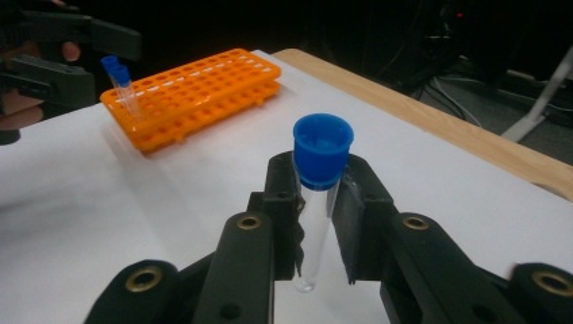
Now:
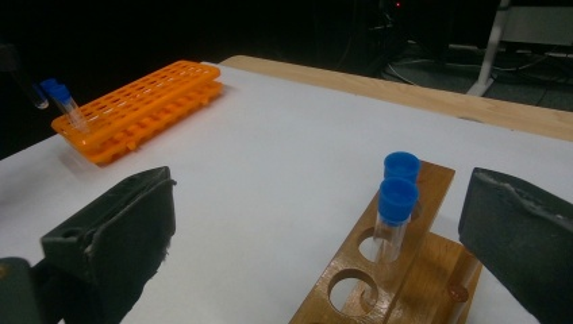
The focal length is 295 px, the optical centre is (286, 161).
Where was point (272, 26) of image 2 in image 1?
[324, 14]
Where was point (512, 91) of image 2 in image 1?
[563, 133]
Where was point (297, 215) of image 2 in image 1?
hidden
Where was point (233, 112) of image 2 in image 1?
[287, 120]
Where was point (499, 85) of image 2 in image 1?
[549, 124]
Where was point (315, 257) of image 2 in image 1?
out of view
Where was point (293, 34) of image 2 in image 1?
[345, 27]
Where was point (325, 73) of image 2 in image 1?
[387, 92]
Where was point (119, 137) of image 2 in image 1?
[167, 126]
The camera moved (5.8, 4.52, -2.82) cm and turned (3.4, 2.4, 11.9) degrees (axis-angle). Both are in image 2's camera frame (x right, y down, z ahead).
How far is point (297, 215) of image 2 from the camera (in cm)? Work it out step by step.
Match in image 1: hidden, so can't triangulate
Depth by eye ≈ 28.6 cm
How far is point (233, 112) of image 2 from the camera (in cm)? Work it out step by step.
Match in image 1: (287, 120)
Lens distortion: small
Without the rotation = (287, 120) rotated by (-3.4, -2.4, -11.9) degrees = (268, 140)
Disparity in x = 268 − 233 = 35 px
Pixels from centre = 268 − 286 = -18 px
Depth = (focal length × move right − pixels from centre × move ahead) / disparity = (295 × 5.8 − (-18) × (-2.82)) / 35 = (1711 − 50.76) / 35 = 1660.24 / 35 = 47.4 cm
